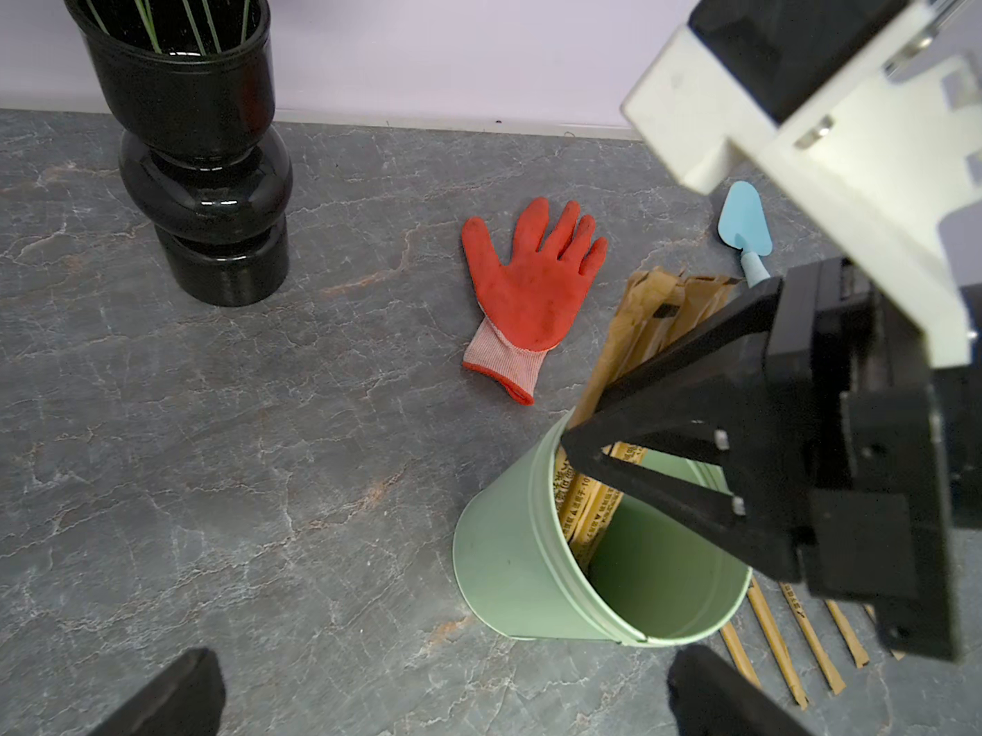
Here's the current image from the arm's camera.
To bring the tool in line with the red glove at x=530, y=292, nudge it right.
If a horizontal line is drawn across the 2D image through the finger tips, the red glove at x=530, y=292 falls above it.
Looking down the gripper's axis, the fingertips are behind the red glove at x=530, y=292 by 37.0 cm.
